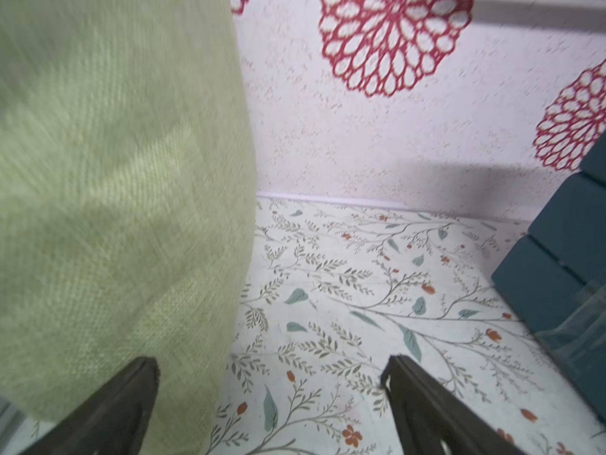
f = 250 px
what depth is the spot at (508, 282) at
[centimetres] 33.7 centimetres
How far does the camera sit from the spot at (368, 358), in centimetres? 25.8 centimetres
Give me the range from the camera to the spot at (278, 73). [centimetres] 39.7 centimetres
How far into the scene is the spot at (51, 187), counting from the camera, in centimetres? 7.6 centimetres
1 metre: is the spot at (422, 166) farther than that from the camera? Nope
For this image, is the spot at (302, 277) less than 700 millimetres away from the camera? Yep
